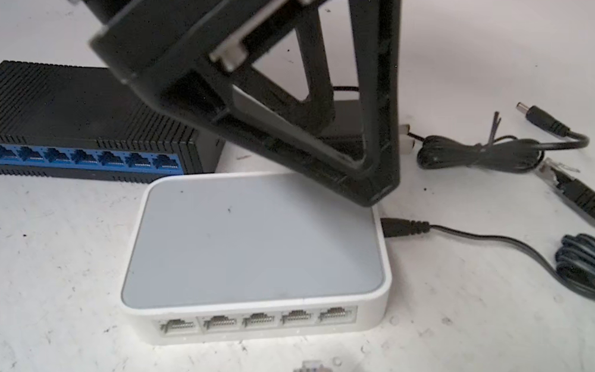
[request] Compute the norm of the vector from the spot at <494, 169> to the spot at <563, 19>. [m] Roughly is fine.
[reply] 0.21 metres
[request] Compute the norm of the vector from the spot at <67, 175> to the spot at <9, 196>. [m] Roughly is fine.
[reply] 0.03 metres
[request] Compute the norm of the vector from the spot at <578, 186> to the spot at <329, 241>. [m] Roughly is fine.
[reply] 0.13 metres
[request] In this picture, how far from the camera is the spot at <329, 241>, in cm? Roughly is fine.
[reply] 16 centimetres
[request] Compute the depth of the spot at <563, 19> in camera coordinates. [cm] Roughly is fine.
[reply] 34 centimetres
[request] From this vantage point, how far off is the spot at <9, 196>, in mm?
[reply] 221 millimetres
